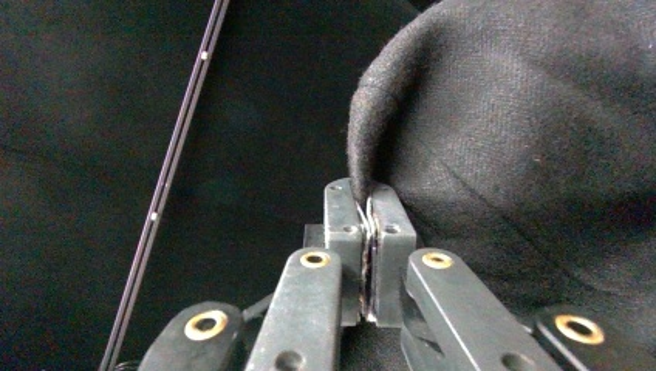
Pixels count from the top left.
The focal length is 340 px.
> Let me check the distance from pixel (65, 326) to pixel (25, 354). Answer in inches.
4.9 in
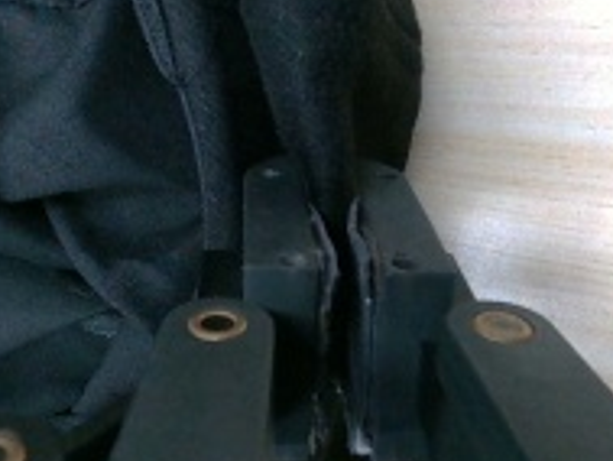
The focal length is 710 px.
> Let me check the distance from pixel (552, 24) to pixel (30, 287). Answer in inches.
4.6 in
